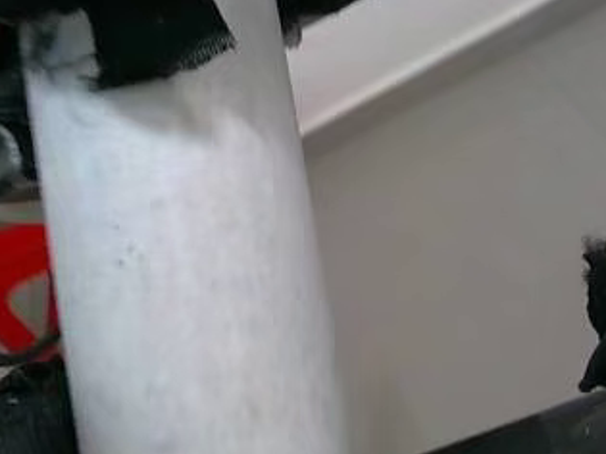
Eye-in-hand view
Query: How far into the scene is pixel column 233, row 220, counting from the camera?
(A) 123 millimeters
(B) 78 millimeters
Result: B
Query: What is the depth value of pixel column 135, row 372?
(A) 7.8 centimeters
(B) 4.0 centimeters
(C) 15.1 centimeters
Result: A
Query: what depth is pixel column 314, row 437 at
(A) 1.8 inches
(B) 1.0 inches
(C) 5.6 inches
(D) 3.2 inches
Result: D
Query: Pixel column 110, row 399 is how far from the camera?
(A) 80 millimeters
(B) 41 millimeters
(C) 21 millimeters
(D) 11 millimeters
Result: A
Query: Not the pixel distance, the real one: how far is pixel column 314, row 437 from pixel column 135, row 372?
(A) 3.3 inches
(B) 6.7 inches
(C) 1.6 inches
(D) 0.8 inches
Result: D
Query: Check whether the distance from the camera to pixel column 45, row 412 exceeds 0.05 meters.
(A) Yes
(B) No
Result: A
